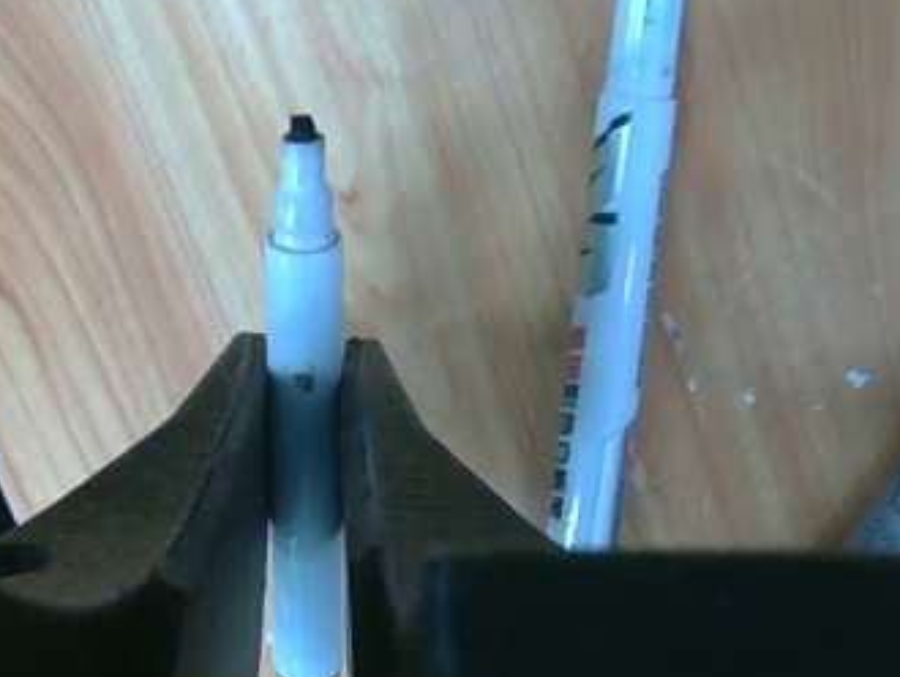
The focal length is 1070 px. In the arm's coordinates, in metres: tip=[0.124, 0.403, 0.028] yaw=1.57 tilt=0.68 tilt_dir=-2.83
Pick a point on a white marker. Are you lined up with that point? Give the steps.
White marker: pixel (304, 255)
Going straight down, the gripper lands at: (336, 334)
Gap right in the picture ~ 0.006 m, after correcting for the viewing angle (in raw pixels, the point is left of the landing spot)
Gap up in the picture ~ 0.021 m
Picture right, in the arm's axes = (cos(yaw), sin(yaw)) = (cos(1.57), sin(1.57)) = (0.001, 1.000)
Picture up, in the arm's axes = (-sin(yaw), cos(yaw)) = (-1.000, 0.001)
Move = gap right * picture right + gap up * picture up = 0.006 * (0.001, 1.000) + 0.021 * (-1.000, 0.001) = (-0.021, 0.006) m
New position = tip + move = (0.124, 0.403) + (-0.021, 0.006) = (0.103, 0.409) m
Distance to move = sqrt((-0.021)**2 + 0.006**2) = 0.022 m
Lined up (within 0.02 m)? 0.022 >= 0.02, so no
